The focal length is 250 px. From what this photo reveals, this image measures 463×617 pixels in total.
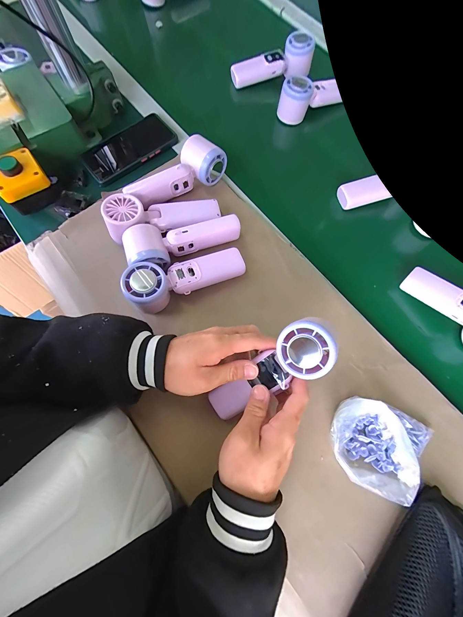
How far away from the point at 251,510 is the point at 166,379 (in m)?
0.14

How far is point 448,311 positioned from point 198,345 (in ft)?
1.16

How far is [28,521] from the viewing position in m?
0.15

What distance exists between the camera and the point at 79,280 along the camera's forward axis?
0.41 metres

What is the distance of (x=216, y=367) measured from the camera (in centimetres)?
26.1

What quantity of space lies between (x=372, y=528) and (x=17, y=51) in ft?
2.88

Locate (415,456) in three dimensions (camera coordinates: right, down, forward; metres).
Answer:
(0.211, 0.170, 0.285)

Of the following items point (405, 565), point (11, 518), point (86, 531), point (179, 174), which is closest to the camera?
point (11, 518)

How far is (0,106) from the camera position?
364 millimetres

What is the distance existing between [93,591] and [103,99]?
2.076 feet

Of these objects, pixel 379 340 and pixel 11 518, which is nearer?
pixel 11 518

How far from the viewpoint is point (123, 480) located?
0.24 meters

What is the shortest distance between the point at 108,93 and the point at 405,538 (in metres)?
0.76

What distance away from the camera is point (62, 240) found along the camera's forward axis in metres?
0.38

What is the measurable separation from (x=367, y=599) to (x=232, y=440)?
0.763ft

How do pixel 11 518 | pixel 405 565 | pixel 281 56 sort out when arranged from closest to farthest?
pixel 11 518
pixel 405 565
pixel 281 56

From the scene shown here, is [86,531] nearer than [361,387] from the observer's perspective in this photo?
Yes

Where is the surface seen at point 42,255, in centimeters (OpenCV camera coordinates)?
(-29.5, -8.3, 38.9)

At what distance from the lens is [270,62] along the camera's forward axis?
0.49m

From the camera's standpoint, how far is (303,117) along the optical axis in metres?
0.48

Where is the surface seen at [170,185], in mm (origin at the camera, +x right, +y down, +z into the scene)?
(-91, -185, 375)

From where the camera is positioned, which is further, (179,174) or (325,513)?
(179,174)

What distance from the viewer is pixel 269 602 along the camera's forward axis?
19.6 centimetres
